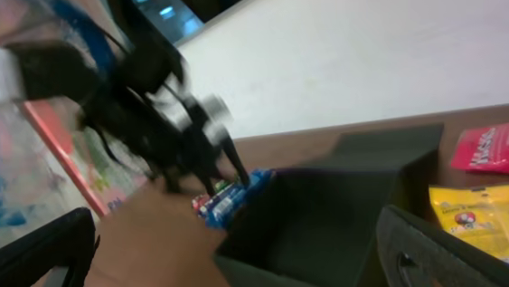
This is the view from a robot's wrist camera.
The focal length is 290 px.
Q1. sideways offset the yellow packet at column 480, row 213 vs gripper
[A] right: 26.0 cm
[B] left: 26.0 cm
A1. [A]

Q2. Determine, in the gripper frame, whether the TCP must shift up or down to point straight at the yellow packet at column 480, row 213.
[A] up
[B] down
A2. [B]

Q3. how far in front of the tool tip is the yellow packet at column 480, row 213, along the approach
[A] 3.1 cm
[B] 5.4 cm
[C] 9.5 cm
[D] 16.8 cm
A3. [D]

